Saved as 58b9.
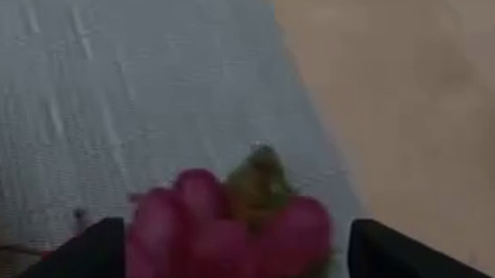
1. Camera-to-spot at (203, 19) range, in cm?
Close to 23cm.
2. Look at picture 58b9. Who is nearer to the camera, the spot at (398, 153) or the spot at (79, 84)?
The spot at (398, 153) is nearer the lens.
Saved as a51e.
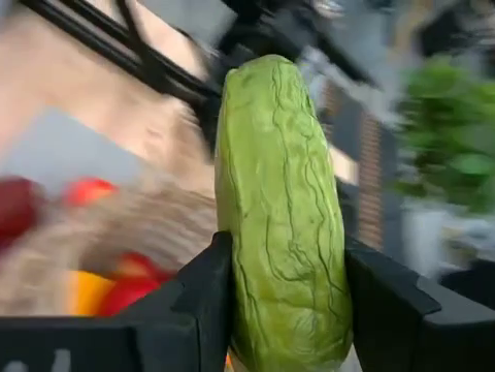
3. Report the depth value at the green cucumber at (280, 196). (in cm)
Depth: 9cm.
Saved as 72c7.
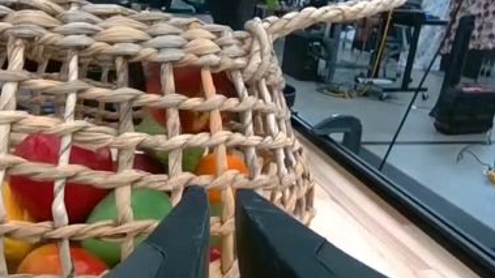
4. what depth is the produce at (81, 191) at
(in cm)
That's 17cm.
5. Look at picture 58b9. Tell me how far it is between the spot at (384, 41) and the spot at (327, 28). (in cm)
The distance is about 2cm.
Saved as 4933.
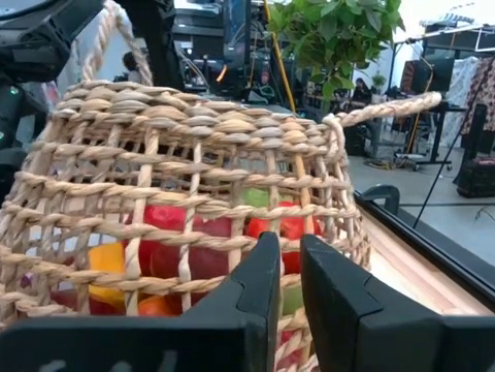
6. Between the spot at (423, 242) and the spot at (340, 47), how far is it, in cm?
Best guess: 35cm.
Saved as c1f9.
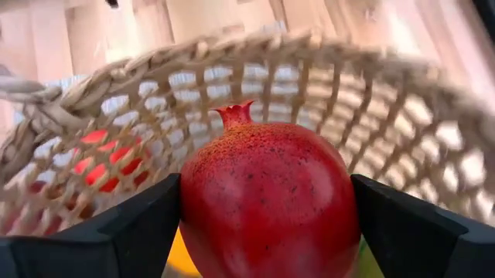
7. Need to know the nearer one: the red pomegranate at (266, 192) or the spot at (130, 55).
I'd say the red pomegranate at (266, 192).
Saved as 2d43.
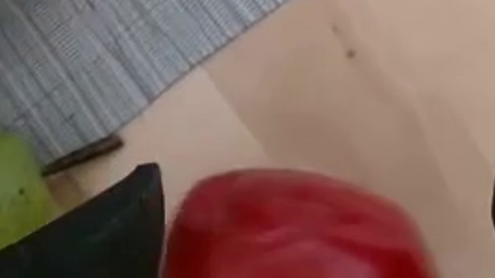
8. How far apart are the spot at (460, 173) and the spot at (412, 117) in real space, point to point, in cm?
It's about 2cm.
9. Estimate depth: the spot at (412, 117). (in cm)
The camera is 16cm from the spot at (412, 117).
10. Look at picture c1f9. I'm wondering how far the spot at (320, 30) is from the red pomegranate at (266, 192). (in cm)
Just about 30cm.
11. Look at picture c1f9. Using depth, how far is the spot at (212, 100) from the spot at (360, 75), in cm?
11cm
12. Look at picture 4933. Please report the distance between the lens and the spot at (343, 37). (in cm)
The spot at (343, 37) sits about 54cm away.
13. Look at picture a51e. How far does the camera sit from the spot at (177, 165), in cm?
It's about 59cm away.
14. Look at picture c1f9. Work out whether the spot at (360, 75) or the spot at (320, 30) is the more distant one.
The spot at (320, 30).
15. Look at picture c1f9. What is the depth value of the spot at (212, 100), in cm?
20cm.
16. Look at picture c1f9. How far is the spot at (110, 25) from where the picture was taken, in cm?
It's about 33cm away.
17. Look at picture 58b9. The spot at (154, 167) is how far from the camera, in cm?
20cm from the camera.
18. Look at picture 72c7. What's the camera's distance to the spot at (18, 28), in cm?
18cm.
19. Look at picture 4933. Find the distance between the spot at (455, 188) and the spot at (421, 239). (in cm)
The distance is about 416cm.
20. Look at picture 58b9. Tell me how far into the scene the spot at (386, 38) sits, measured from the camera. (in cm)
Looks like 21cm.
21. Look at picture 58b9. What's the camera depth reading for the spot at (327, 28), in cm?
22cm, roughly.
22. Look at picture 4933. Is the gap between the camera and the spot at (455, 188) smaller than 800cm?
yep
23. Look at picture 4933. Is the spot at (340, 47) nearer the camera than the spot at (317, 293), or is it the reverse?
The spot at (317, 293) is nearer the lens.
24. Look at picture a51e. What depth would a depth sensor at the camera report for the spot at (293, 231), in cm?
9cm, roughly.
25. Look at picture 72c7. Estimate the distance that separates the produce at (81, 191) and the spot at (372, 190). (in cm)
Close to 48cm.
